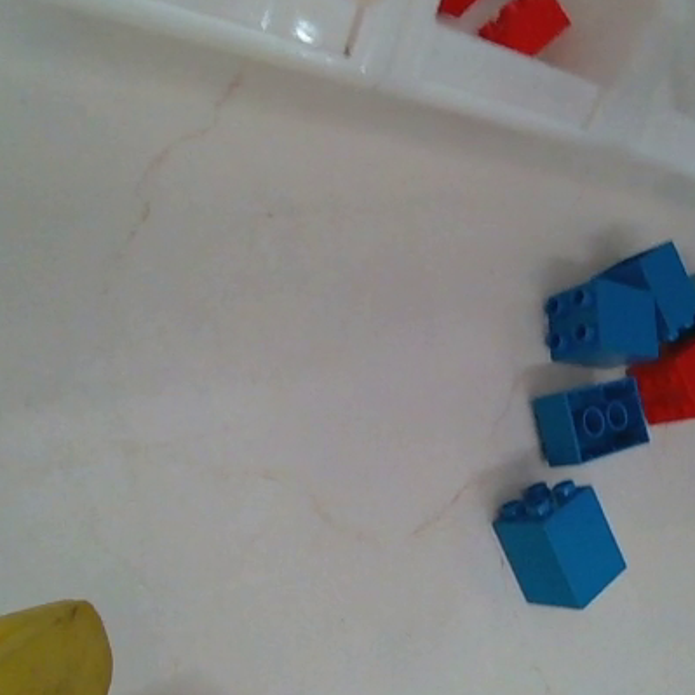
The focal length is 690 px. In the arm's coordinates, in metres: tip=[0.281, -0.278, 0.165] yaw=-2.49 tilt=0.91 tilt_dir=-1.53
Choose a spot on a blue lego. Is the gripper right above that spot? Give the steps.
Blue lego: at (561, 544)
Spot straight below the gripper: (168, 594)
Offset right in the picture ≈ 0.136 m
Offset up in the picture ≈ 0.015 m
Picture right, in the arm's axes = (cos(yaw), sin(yaw)) = (cos(-2.49), sin(-2.49)) = (-0.795, -0.606)
Picture up, in the arm's axes = (-sin(yaw), cos(yaw)) = (0.606, -0.795)
Move = offset right × picture right + offset up × picture up = 0.136 × (-0.795, -0.606) + 0.015 × (0.606, -0.795) = (-0.099, -0.094) m
New position = tip + move = (0.281, -0.278) + (-0.099, -0.094) = (0.182, -0.372) m
Distance to move = √((-0.099)² + (-0.094)²) = 0.137 m
Lined up (within 0.02 m)? 0.137 ≥ 0.02, so no
